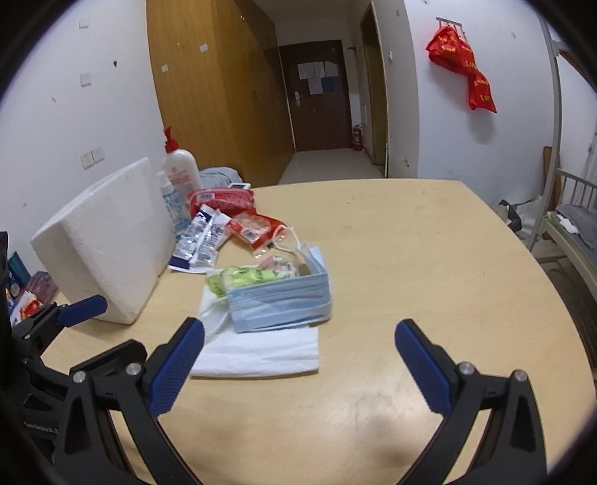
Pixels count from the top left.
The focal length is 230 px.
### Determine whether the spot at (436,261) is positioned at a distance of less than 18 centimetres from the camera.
no

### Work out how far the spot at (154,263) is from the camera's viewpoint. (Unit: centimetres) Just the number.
28.1

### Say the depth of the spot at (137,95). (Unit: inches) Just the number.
39.9

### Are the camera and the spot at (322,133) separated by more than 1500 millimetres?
yes

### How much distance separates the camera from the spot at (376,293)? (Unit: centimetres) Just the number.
22.3

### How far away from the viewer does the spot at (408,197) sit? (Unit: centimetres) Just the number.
37.6

